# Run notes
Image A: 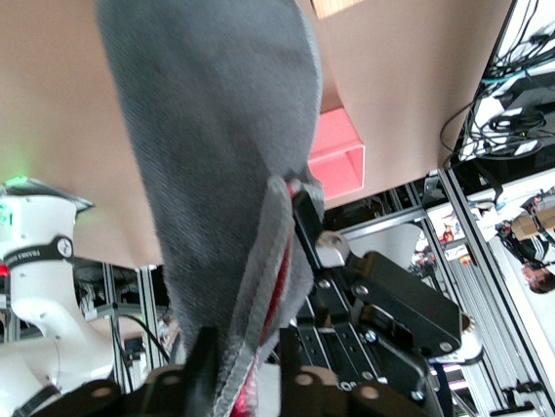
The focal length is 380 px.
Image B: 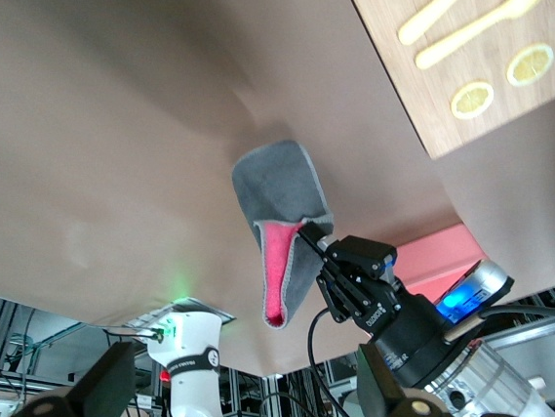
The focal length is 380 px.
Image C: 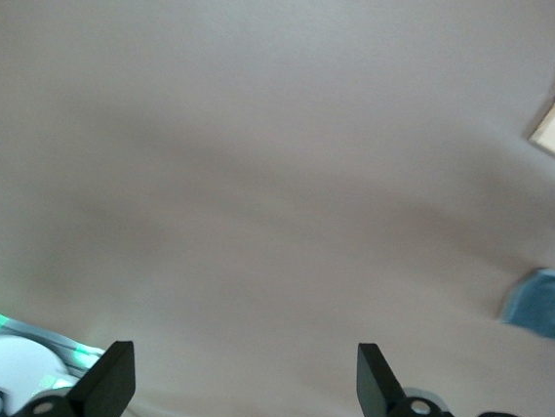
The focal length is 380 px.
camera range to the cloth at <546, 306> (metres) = 0.648
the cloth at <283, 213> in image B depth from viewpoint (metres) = 0.487
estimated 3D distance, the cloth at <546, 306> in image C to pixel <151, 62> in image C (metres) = 0.730
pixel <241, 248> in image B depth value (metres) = 0.786
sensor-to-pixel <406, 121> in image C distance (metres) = 0.511
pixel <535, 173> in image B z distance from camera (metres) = 0.736
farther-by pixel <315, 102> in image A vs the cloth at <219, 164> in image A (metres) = 0.033
